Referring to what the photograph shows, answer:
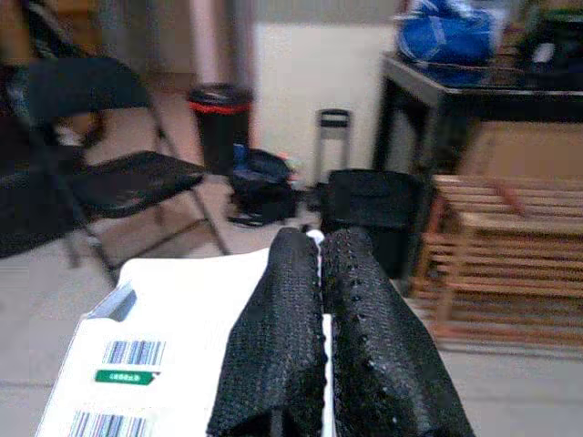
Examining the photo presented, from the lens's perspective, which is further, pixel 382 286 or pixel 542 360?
pixel 542 360

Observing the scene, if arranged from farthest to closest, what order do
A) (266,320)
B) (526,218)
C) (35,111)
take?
(35,111) > (526,218) > (266,320)

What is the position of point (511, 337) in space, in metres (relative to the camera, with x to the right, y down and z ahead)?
(0.606, 0.340, 0.994)

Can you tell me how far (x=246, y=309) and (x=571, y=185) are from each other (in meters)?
1.147

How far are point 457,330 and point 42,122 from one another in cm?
129.1

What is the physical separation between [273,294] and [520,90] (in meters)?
1.061

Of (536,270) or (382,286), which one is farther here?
(536,270)

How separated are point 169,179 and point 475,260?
887 mm

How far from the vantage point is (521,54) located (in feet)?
3.778

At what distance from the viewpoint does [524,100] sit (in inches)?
35.67

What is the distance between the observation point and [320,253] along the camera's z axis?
8.8cm

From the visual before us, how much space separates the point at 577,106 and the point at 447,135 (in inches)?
12.49

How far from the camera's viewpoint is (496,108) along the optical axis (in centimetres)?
91.6

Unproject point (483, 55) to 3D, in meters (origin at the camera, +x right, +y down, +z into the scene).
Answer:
(0.619, -0.508, 1.165)

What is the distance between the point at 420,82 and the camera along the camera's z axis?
3.378 ft

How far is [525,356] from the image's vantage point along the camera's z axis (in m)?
0.994

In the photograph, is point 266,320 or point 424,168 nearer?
point 266,320

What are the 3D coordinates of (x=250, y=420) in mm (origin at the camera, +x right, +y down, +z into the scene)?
(-7, 34, 60)

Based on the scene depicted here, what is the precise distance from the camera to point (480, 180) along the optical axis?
954mm

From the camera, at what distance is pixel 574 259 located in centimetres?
99.4

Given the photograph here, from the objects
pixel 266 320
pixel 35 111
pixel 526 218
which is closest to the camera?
pixel 266 320

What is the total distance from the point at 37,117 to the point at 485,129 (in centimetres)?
121.1

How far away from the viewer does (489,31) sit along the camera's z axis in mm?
1145
